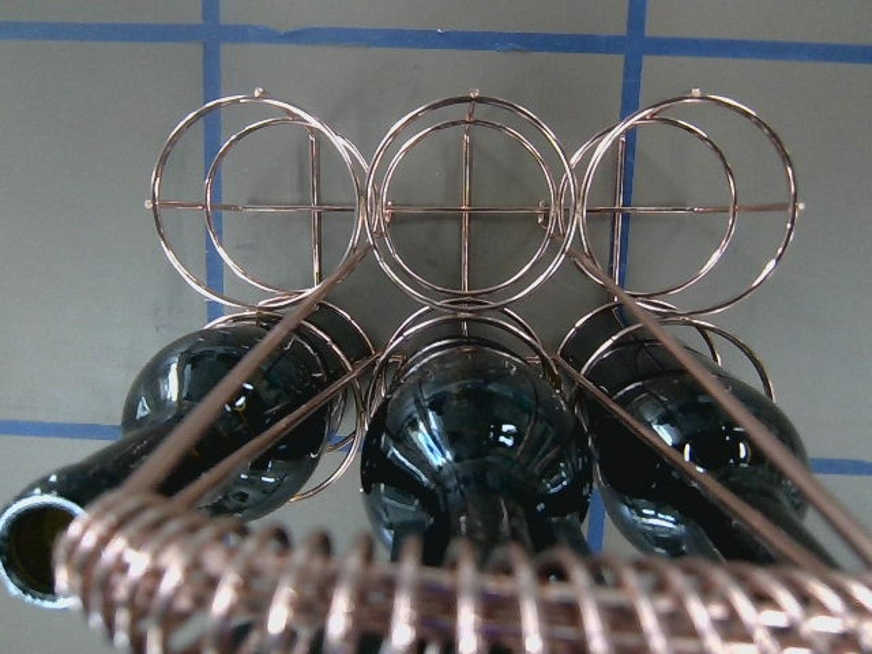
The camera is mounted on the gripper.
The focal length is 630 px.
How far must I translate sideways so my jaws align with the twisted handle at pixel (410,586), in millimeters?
Should be 17 millimeters left.
